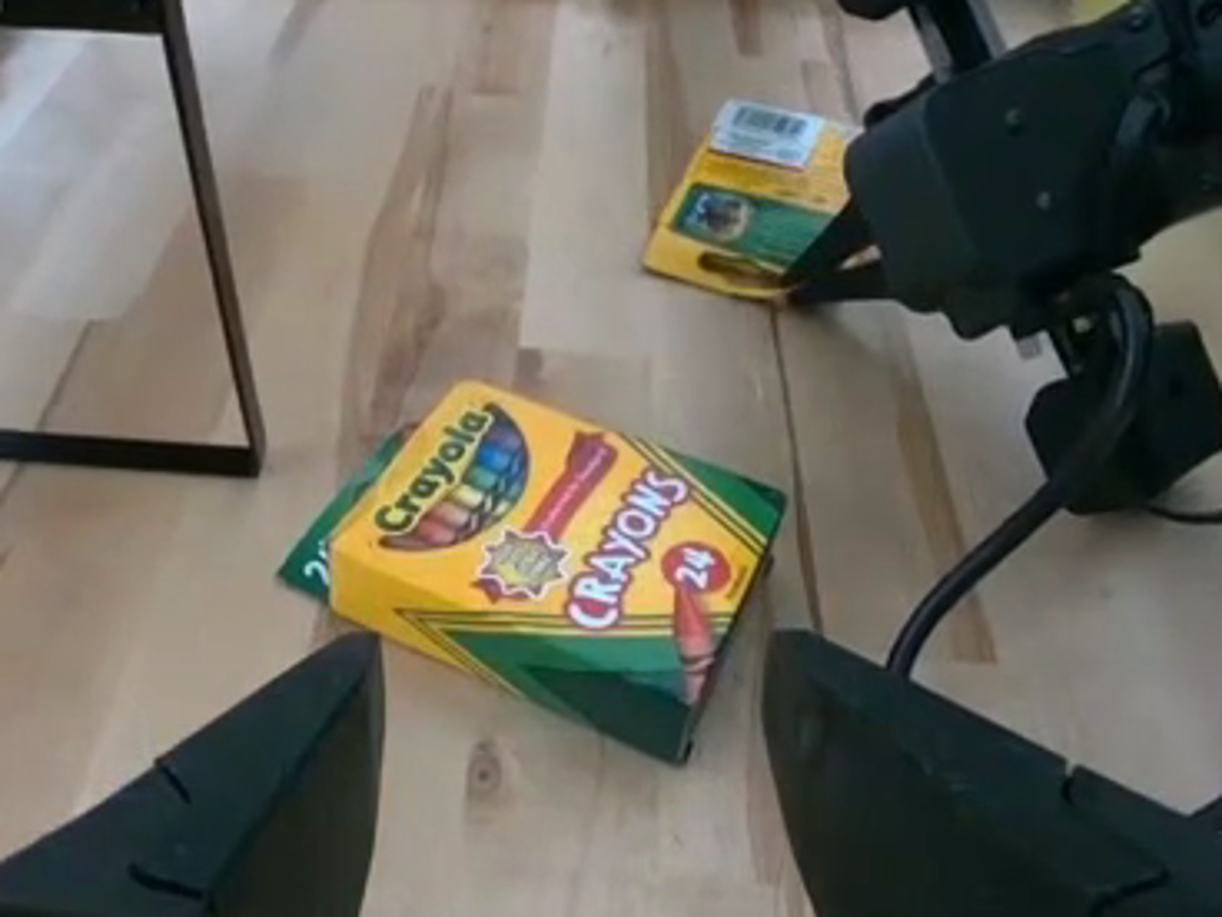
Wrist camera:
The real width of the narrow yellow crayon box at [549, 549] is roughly 0.10 metres.
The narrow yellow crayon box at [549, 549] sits 0.26 metres from the camera.
